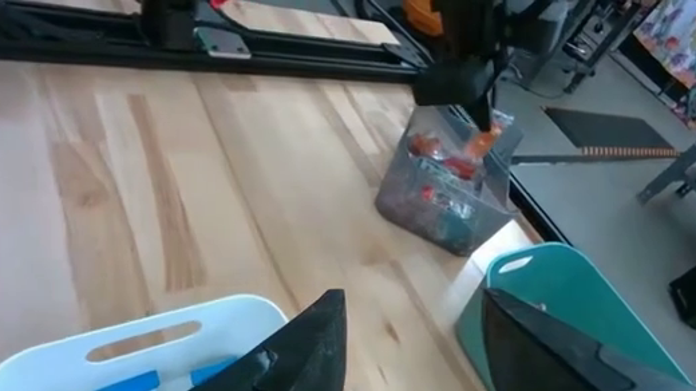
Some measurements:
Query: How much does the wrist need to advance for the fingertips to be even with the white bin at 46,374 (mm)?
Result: ~72 millimeters
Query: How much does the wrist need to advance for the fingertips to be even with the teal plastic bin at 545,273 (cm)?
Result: ~30 centimeters
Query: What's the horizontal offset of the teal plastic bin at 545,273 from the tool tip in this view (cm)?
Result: 15 centimeters right
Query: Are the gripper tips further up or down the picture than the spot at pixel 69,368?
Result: up
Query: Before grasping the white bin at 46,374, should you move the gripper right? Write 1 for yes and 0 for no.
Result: 0
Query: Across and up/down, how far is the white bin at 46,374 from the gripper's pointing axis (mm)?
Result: 171 millimeters left, 77 millimeters down
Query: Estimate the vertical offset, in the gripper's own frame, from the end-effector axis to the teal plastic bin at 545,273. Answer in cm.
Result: 13 centimeters down
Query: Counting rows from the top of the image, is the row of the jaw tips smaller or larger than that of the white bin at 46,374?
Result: smaller
